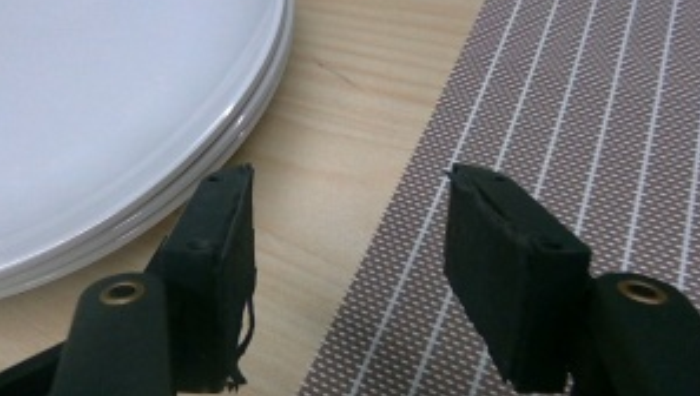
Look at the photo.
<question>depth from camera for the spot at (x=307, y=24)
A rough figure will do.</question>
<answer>Approximately 201 mm</answer>
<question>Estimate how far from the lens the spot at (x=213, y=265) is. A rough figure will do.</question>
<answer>Approximately 69 mm</answer>
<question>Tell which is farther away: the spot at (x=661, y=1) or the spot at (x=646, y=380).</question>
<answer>The spot at (x=661, y=1)</answer>
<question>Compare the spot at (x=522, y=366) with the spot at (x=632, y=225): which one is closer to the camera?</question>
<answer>The spot at (x=522, y=366)</answer>
